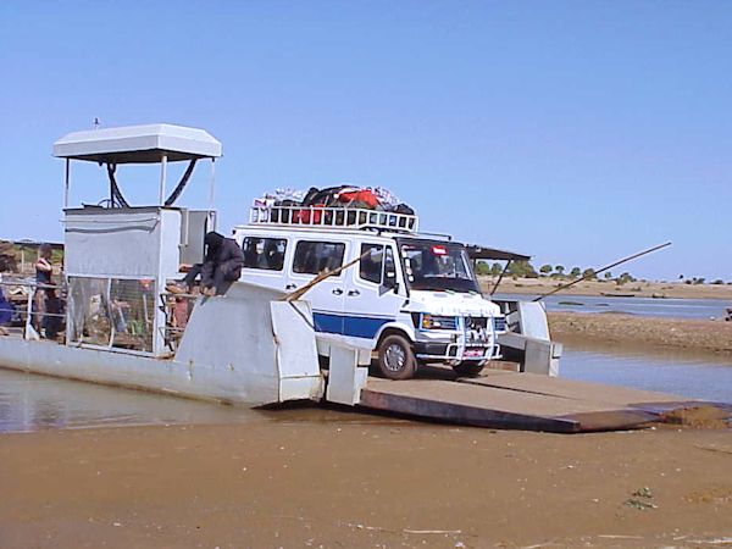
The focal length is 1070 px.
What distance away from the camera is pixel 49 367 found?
54.5ft

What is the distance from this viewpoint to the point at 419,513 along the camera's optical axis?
762 centimetres

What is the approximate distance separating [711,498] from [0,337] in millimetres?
12938

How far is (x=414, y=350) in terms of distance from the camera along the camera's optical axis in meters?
14.0

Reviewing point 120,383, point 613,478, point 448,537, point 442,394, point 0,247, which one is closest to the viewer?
point 448,537

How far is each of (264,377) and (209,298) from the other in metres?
1.47

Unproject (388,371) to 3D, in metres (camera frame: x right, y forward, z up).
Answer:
(0.30, 14.31, -1.29)

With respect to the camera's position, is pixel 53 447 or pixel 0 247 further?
pixel 0 247

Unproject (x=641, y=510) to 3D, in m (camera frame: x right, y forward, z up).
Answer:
(1.98, 7.72, -1.70)

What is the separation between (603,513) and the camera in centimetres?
766

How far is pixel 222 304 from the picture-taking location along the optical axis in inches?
546

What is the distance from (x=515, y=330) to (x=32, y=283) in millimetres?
7695

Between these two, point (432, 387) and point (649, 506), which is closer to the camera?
point (649, 506)

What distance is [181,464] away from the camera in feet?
30.9

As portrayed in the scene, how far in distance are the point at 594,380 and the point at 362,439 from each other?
31.6 feet

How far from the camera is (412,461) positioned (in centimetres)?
964

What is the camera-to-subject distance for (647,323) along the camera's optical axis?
34375 mm

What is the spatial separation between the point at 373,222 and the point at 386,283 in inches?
59.0

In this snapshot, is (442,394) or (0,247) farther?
(0,247)

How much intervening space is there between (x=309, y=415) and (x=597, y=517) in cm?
618

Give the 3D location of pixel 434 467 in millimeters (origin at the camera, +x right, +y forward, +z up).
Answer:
(600, 9352, -1682)

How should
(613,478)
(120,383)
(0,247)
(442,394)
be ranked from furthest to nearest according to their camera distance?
(0,247) > (120,383) > (442,394) > (613,478)

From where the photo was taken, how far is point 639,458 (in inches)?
390
